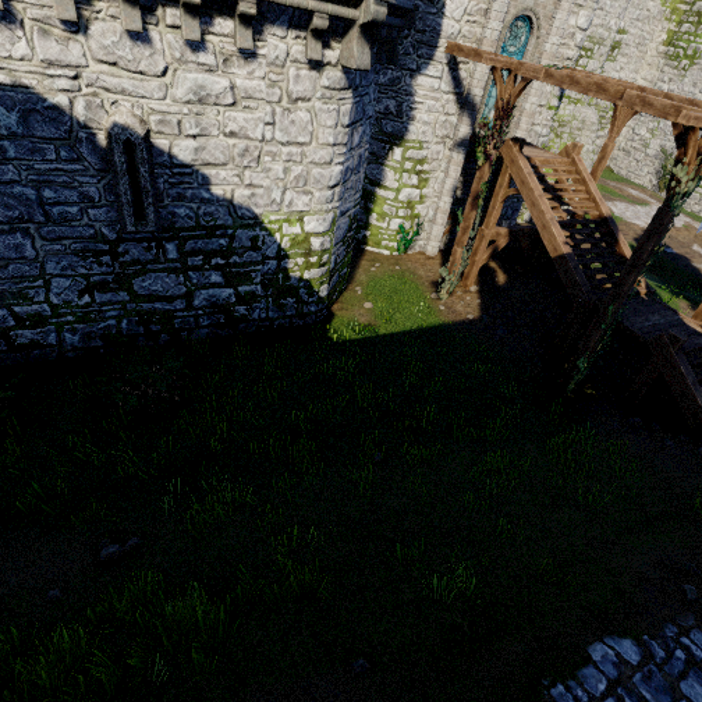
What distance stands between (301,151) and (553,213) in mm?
8631

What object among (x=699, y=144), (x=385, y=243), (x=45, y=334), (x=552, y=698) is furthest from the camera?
(x=385, y=243)

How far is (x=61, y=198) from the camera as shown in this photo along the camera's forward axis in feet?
31.7

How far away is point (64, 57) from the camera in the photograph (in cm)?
839

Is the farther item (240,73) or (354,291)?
(354,291)

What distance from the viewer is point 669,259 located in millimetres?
23779

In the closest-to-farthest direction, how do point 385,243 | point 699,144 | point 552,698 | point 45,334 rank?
point 552,698 < point 699,144 < point 45,334 < point 385,243

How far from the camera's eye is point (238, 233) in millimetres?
11721

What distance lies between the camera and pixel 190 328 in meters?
12.8

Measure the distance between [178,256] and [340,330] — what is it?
5272 mm

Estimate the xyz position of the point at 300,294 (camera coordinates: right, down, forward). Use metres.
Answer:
(-1.49, -1.72, 13.72)

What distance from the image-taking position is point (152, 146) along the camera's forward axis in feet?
32.1

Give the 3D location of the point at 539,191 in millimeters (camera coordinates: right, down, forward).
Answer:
(6271, -5266, 14437)

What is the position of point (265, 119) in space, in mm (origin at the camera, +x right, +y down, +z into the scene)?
(-1899, -5260, 10349)

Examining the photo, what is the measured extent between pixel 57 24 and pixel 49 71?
2.57ft

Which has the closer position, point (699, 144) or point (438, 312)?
point (699, 144)

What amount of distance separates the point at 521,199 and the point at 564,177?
5.56m

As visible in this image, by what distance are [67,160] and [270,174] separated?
4149mm

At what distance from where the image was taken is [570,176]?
15.7m

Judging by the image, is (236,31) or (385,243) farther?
(385,243)

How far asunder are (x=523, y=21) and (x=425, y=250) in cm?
880

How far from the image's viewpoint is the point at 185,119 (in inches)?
383

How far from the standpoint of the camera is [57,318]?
36.5ft
